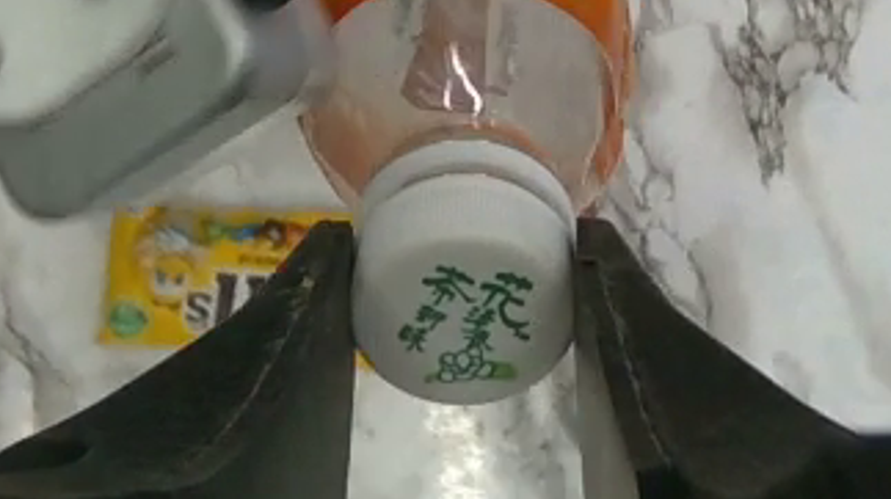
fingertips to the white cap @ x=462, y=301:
0.013 m.
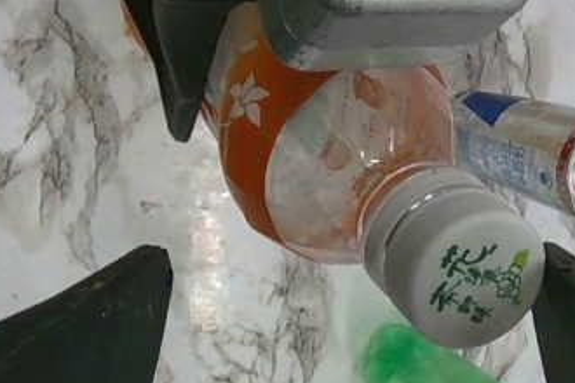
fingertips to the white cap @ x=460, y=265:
0.030 m.
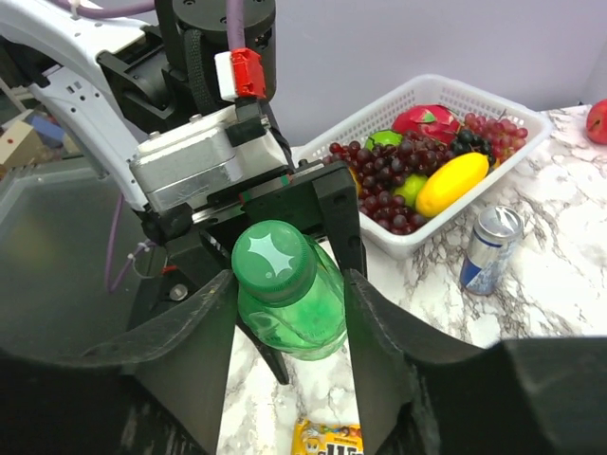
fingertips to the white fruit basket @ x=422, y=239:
0.360 m.
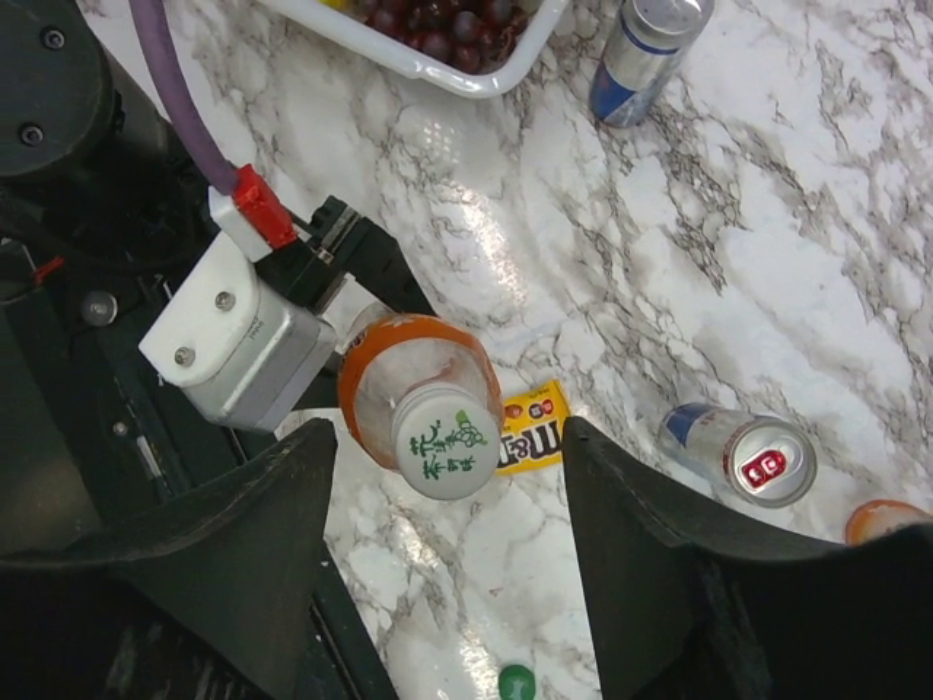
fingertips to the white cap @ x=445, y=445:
0.007 m.
